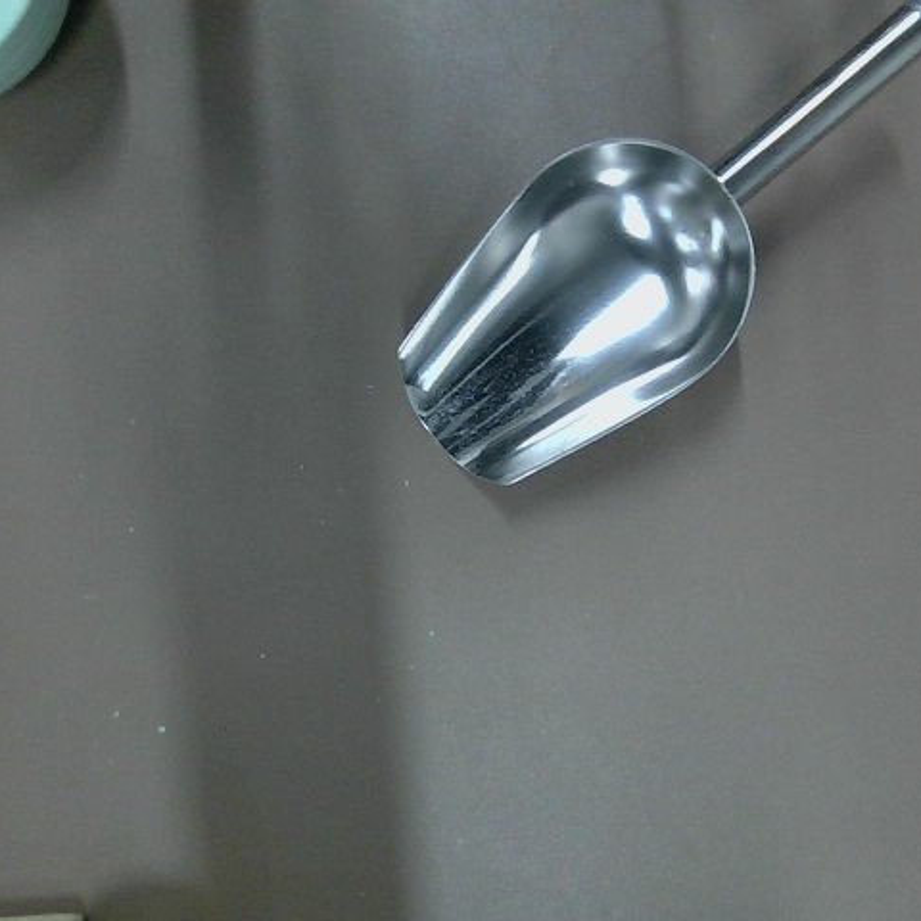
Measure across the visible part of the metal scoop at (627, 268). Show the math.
True span: about 19.8 cm
Endpoints: (447, 449), (825, 71)
Span in the image = sqrt((825 - 447)^2 + (449 - 71)^2) = 535 px
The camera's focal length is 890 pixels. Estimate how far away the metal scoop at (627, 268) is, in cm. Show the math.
Depth = focal length * true span / span in the image = 890 * 19.8 / 535 = 32.9 cm
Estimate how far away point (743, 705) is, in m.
0.366
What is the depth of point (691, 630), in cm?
36.6
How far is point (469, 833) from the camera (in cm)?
36.5
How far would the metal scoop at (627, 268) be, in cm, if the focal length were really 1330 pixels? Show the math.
Depth = focal length * true span / span in the image = 1330 * 19.8 / 535 = 49.2 cm
